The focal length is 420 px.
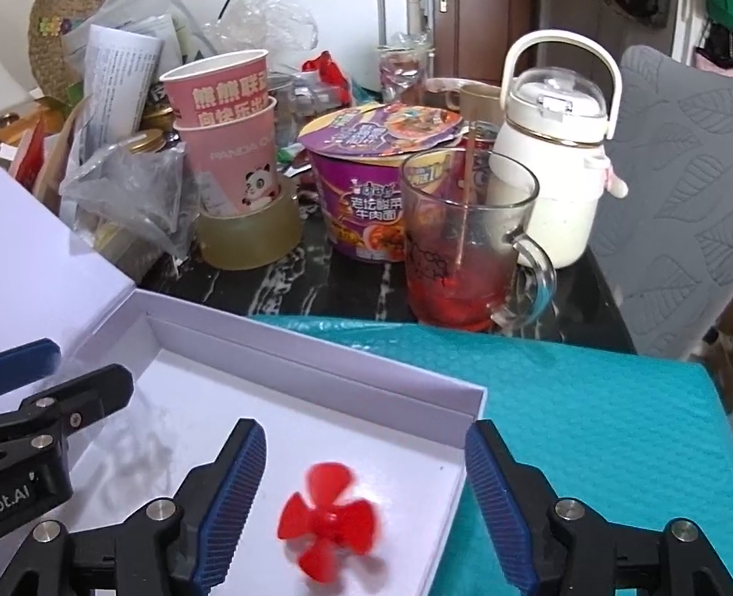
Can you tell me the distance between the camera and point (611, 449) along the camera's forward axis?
0.20 metres

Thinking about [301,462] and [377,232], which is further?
[377,232]

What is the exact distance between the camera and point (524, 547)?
0.220 ft

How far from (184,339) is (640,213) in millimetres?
602

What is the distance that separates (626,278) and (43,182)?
691mm

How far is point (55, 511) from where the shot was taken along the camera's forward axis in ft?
0.58

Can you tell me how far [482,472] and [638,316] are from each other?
1.658 feet

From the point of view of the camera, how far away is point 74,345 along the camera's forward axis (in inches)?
7.89

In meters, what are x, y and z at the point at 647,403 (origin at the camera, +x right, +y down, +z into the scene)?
(0.176, 0.063, 0.210)

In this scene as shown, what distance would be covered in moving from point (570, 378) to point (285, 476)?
179mm

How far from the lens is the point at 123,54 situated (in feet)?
1.02

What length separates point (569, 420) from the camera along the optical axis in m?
0.21

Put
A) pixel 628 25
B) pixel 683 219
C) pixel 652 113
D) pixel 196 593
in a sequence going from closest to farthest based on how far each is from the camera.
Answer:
pixel 196 593
pixel 683 219
pixel 652 113
pixel 628 25

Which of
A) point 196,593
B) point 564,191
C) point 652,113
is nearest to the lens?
point 196,593

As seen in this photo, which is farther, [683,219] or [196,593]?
[683,219]

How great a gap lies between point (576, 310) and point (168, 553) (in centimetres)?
32.3

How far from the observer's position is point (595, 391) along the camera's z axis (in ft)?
0.74

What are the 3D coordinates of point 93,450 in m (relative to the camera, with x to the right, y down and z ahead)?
(-0.174, 0.095, 0.210)

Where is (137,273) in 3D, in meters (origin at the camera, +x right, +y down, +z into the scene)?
(-0.210, -0.025, 0.340)

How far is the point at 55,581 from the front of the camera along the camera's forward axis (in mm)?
46

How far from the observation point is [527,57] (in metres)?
2.98

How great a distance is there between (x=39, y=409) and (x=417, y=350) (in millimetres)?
213

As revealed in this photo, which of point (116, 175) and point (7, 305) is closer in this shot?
point (7, 305)
